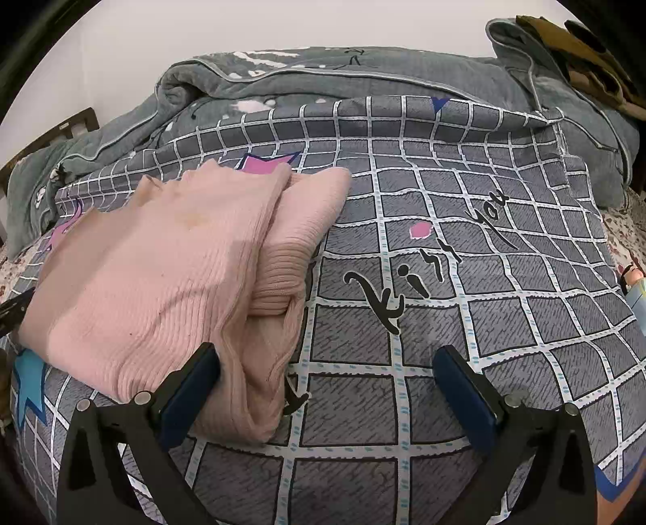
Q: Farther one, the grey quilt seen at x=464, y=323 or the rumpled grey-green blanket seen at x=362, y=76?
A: The rumpled grey-green blanket is farther.
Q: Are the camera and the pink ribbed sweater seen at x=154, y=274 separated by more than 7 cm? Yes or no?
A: Yes
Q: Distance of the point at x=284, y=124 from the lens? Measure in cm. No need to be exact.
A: 28 cm from the camera.
